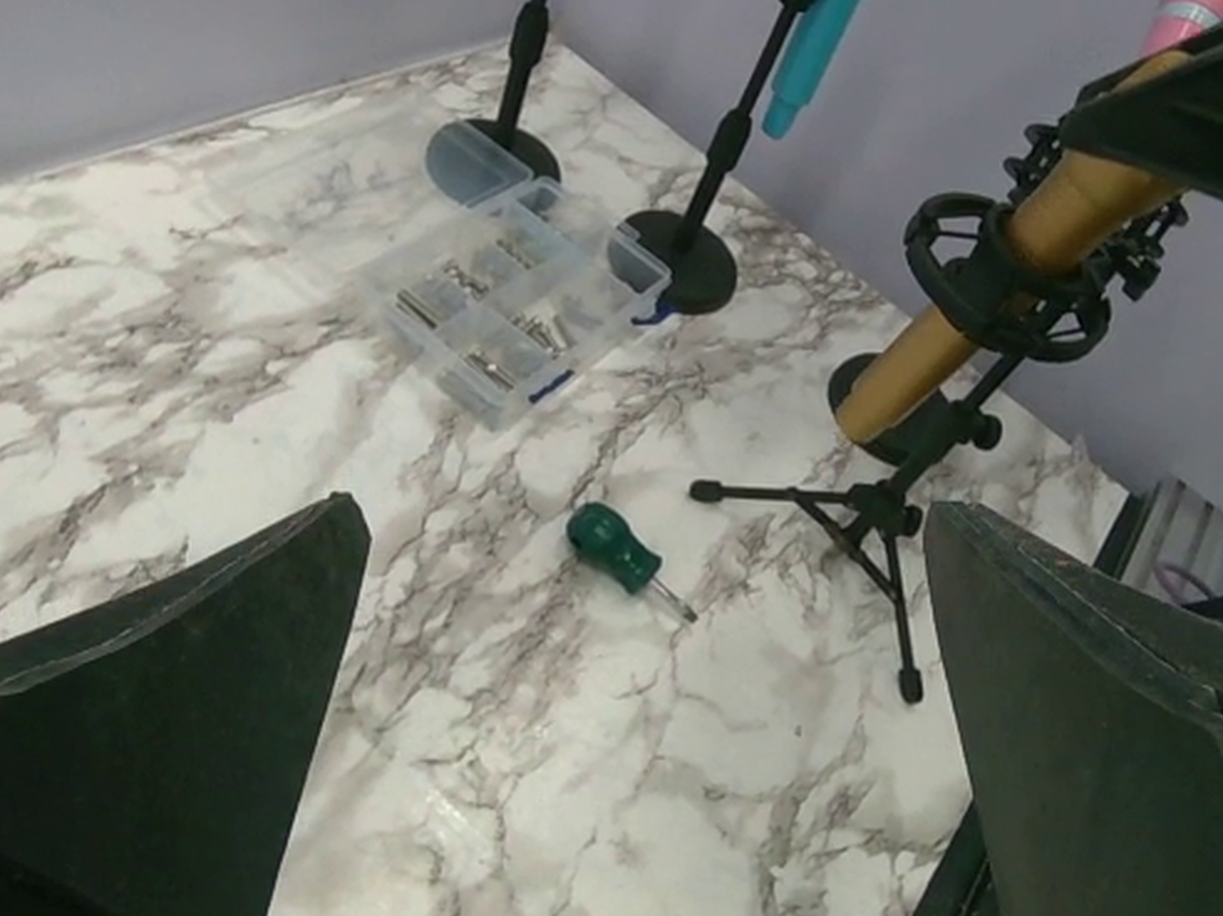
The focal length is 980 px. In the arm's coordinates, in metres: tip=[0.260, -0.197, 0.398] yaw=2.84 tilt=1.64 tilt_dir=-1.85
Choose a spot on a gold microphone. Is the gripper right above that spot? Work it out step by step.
Gold microphone: pixel (1090, 197)
Where the gripper would land: below the image
Gap right in the image ≈ 0.188 m
Gap up in the image ≈ 0.234 m
Image right, in the arm's axes = (cos(yaw), sin(yaw)) = (cos(2.84), sin(2.84)) = (-0.955, 0.297)
Image up, in the arm's axes = (-sin(yaw), cos(yaw)) = (-0.297, -0.955)
Move = gap right × image right + gap up × image up = 0.188 × (-0.955, 0.297) + 0.234 × (-0.297, -0.955) = (-0.249, -0.168) m
New position = tip + move = (0.260, -0.197) + (-0.249, -0.168) = (0.011, -0.365) m
Distance to move = √((-0.249)² + (-0.168)²) = 0.300 m
Lined up (within 0.02 m)? 0.300 ≥ 0.02, so no
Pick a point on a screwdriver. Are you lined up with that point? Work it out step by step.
Screwdriver: pixel (599, 532)
Where the gripper would land: below the image
Gap right in the image ≈ 0.071 m
Gap up in the image ≈ 0.258 m
Image right, in the arm's axes = (cos(yaw), sin(yaw)) = (cos(2.84), sin(2.84)) = (-0.955, 0.297)
Image up, in the arm's axes = (-sin(yaw), cos(yaw)) = (-0.297, -0.955)
Move = gap right × image right + gap up × image up = 0.071 × (-0.955, 0.297) + 0.258 × (-0.297, -0.955) = (-0.144, -0.225) m
New position = tip + move = (0.260, -0.197) + (-0.144, -0.225) = (0.116, -0.422) m
Distance to move = √((-0.144)² + (-0.225)²) = 0.267 m
Lined up (within 0.02 m)? 0.267 ≥ 0.02, so no
